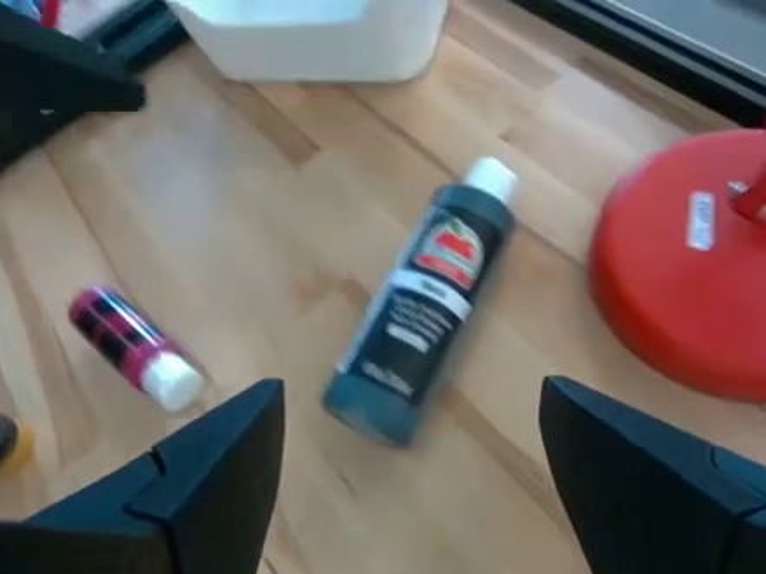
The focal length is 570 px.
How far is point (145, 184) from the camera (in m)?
0.43
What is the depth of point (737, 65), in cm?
32.7
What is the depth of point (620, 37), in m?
0.36
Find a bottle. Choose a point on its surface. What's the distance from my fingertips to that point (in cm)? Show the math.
Where the fingertips would meet: pixel (427, 405), depth ≈ 10.9 cm
Bottle: pixel (424, 300), depth ≈ 27.4 cm
Ahead = object depth - fingertip depth = 27.4 - 10.9 = 16.5 cm
Right of the fingertips ≈ 1.5 cm
Down from the fingertips ≈ -2.2 cm
Total distance = sqrt(ahead^2 + right^2 + down^2) = sqrt(16.5^2 + 1.5^2 + (-2.2)^2) = 16.7 cm
